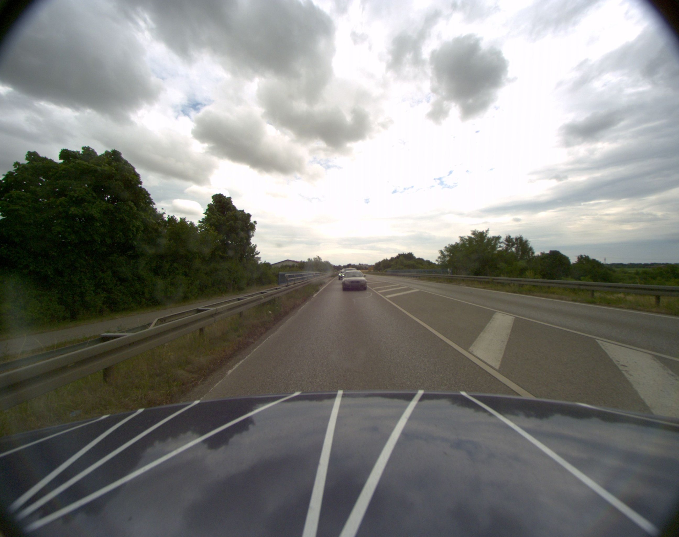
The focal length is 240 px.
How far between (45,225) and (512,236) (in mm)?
31913

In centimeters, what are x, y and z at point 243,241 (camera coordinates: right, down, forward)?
(-721, -223, 1771)

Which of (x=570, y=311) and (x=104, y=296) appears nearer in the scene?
(x=570, y=311)

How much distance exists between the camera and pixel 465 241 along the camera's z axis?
23879 mm

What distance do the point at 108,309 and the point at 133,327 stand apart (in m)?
5.08

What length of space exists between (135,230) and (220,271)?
5.04m

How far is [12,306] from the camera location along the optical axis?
26.9 feet

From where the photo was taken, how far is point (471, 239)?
2336 centimetres

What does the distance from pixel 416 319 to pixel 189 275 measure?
12.7m

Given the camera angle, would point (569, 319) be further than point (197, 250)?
No

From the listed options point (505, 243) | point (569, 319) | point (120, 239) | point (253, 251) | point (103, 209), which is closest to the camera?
point (569, 319)

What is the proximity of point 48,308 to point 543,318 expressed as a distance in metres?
16.8

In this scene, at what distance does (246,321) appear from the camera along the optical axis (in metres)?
6.73

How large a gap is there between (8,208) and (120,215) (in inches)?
114

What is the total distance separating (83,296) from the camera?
9.77 m

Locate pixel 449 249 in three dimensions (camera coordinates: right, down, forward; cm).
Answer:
(1167, -228, 2553)

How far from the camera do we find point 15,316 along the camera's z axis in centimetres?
799

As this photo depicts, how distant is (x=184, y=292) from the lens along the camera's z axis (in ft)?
42.5

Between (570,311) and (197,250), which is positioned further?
(197,250)

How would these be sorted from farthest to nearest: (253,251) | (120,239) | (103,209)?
(253,251)
(120,239)
(103,209)

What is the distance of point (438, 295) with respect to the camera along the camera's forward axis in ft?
44.2

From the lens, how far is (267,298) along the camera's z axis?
323 inches

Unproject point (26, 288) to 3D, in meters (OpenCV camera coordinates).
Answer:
(-12.91, 0.71, 9.78)
